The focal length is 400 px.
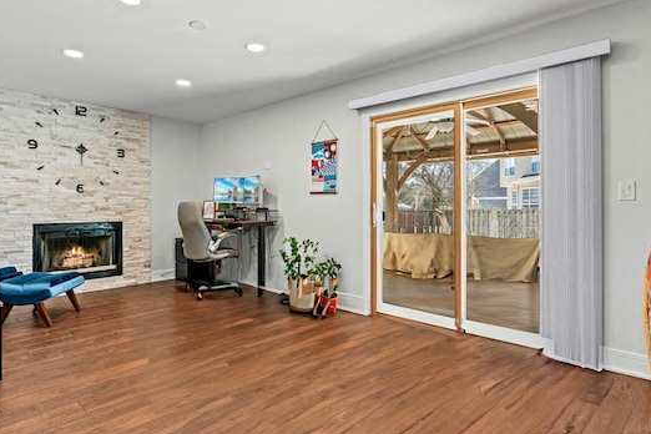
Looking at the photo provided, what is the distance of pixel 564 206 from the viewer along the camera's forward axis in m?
2.71

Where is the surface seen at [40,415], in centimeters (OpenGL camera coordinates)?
(-145, -101, -194)

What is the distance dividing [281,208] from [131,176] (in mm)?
2222

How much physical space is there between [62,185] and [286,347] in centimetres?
370

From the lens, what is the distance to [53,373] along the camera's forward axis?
2446mm

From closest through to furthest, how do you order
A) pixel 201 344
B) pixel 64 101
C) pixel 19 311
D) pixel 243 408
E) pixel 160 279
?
pixel 243 408
pixel 201 344
pixel 19 311
pixel 64 101
pixel 160 279

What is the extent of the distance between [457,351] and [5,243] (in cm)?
484

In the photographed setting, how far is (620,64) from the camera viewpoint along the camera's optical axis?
102 inches

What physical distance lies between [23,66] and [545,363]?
197 inches

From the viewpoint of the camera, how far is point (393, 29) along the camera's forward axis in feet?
9.61

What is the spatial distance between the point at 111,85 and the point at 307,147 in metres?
2.20

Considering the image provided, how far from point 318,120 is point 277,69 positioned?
32.9 inches

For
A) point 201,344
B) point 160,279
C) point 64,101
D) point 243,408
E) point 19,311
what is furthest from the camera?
point 160,279

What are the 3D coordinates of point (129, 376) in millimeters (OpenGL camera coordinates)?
(-1235, -999, -2429)

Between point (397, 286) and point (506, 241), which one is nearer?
point (506, 241)

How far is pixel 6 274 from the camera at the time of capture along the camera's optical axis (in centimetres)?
356

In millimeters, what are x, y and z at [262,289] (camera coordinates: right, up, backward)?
(-775, -895, -4811)

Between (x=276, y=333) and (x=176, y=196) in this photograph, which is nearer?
(x=276, y=333)

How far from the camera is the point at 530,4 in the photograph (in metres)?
2.59

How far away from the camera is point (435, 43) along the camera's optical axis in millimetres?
3176

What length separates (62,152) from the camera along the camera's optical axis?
15.7 ft

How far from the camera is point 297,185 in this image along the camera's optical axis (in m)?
4.66
